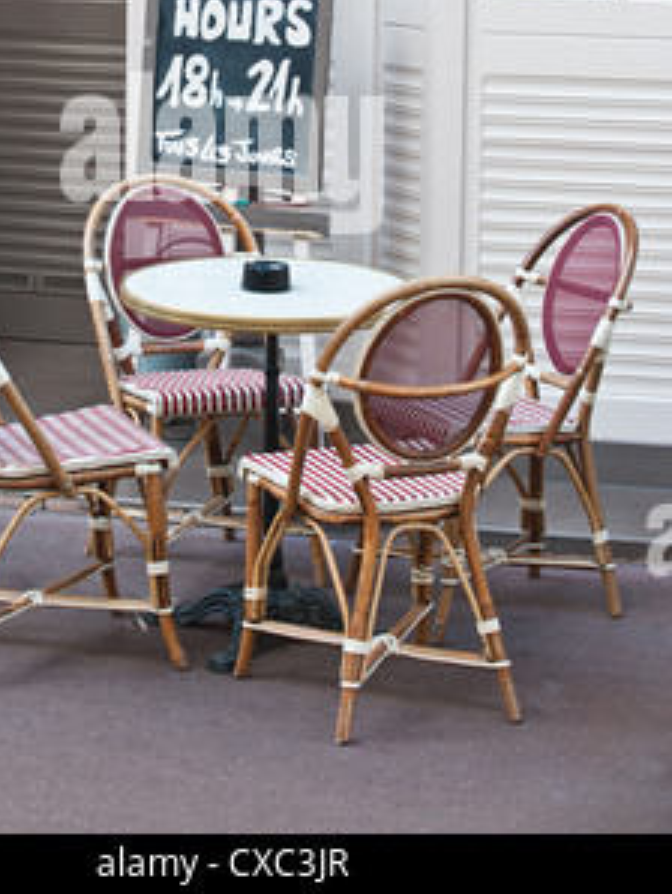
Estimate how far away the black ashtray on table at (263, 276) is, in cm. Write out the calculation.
Edge pixels: (241, 276), (290, 276)
True span ≈ 11.6 cm
Span in pixels = 290 − 241 = 49 px
Focal length ≈ 2530 px
Distance = focal length × true span ÷ span in pixels = 2530 × 11.6 ÷ 49 = 598.9 cm
